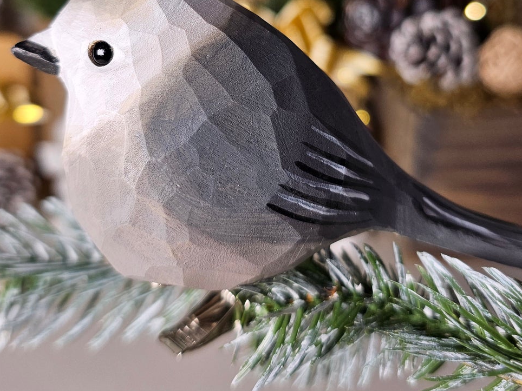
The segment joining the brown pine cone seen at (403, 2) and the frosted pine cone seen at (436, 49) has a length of 0.022m.
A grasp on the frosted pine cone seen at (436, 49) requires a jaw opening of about 0.028m.
